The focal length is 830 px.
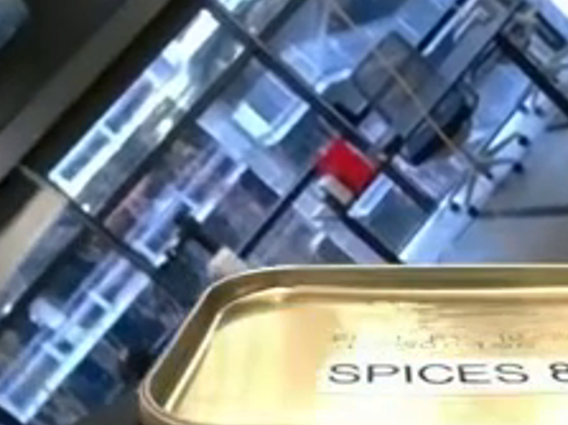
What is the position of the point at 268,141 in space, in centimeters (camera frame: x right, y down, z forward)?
(-6.8, -39.5, 473.7)

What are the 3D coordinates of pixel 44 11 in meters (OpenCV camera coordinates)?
(-1.283, -1.093, 4.796)

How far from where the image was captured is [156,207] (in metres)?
4.706

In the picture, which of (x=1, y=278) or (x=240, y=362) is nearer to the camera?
(x=240, y=362)

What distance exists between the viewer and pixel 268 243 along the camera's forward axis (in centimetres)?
466.7

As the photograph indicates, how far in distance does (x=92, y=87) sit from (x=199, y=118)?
61.6cm

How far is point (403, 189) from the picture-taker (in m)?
4.943

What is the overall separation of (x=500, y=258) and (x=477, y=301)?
13.997 feet

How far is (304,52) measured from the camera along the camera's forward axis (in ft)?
15.861

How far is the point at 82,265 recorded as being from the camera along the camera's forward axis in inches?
186.10

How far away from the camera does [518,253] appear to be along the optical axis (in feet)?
13.371

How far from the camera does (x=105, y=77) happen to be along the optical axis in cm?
482.3

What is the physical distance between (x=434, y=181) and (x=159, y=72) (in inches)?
67.21

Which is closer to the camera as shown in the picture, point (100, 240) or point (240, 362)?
point (240, 362)

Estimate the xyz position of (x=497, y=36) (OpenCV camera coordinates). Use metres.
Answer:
(1.281, -1.046, 4.884)

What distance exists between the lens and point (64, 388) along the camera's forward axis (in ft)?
14.644

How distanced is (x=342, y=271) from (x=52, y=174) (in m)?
4.910

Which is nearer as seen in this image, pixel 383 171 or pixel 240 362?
pixel 240 362

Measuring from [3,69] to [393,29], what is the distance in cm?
217.3

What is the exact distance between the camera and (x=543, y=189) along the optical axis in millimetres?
4439

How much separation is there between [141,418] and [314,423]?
0.017m
